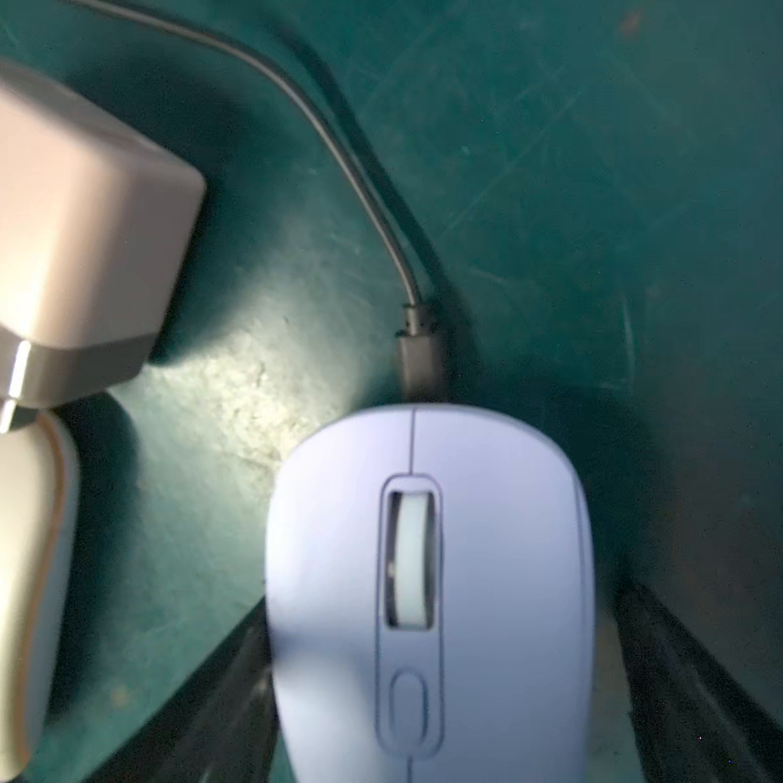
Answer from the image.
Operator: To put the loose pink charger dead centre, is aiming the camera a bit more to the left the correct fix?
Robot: yes
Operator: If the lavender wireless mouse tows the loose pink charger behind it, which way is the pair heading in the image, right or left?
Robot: right
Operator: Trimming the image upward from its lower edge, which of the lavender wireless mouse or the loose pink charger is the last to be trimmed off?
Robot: the loose pink charger
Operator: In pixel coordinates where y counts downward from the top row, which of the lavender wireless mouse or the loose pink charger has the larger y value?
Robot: the lavender wireless mouse
